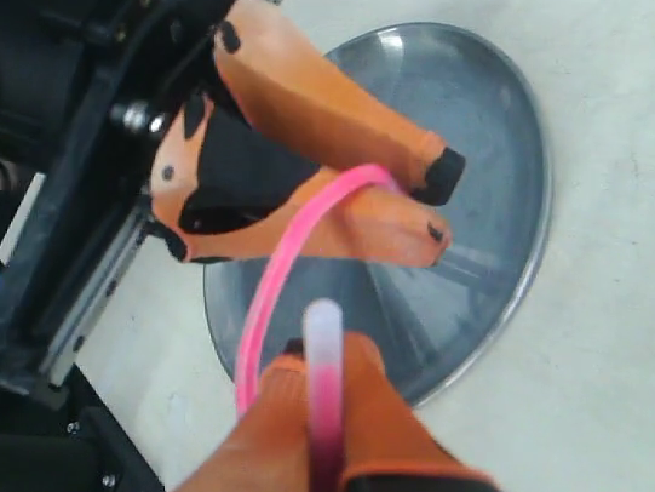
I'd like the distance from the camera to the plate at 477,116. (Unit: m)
0.319 m.
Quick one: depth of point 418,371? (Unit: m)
0.307 m.
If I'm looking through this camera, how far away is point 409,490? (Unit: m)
0.068 m.
